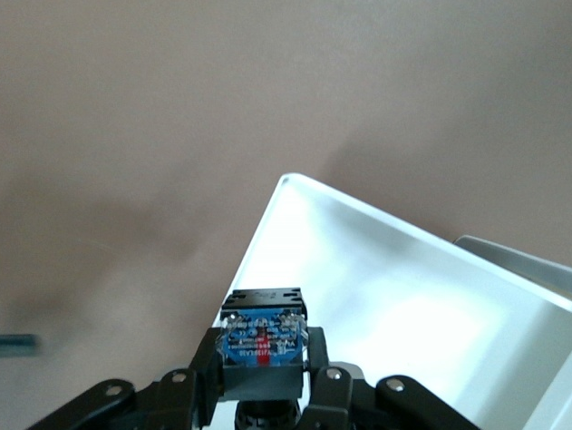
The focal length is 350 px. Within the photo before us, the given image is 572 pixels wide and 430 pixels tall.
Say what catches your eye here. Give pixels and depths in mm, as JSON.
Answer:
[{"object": "button", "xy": [263, 345], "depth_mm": 138}]

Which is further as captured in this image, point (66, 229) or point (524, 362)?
point (66, 229)

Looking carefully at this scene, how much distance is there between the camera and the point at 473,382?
252mm

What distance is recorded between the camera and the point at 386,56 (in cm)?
29.5

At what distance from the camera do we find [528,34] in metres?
0.290

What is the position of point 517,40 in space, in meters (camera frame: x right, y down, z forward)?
(0.193, -0.146, 0.291)

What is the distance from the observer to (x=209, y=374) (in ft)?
0.415

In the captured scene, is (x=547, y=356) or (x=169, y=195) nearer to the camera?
(x=547, y=356)

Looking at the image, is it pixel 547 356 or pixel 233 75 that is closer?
pixel 547 356

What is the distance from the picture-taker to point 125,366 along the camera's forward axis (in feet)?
1.092

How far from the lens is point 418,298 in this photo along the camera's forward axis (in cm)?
25.1

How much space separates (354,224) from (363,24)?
0.173 m

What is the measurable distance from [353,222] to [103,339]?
0.857 feet

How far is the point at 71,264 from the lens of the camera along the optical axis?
0.323 metres

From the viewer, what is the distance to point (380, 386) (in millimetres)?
107

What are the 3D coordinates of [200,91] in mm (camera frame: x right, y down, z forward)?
(-73, -107, 302)

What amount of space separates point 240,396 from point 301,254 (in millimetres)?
135

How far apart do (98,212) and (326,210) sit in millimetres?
210
